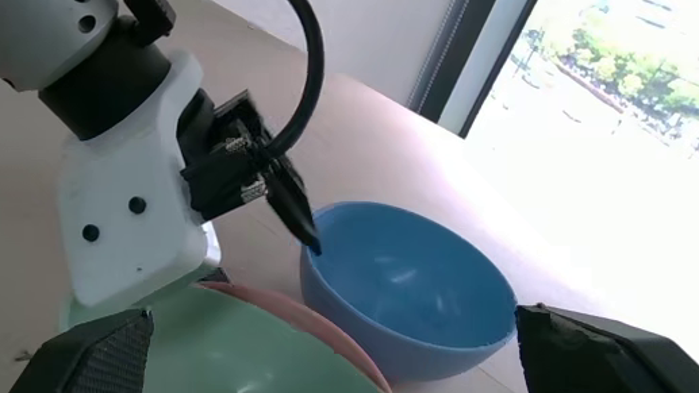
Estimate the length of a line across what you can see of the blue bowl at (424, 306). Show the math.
Real span ≈ 12.6 cm
Edges: (320, 210), (483, 360)
Span in pixels = √((483 - 320)² + (360 - 210)²) = 222 px
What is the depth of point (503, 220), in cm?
55.5
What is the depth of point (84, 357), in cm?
7.5
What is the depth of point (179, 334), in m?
0.25
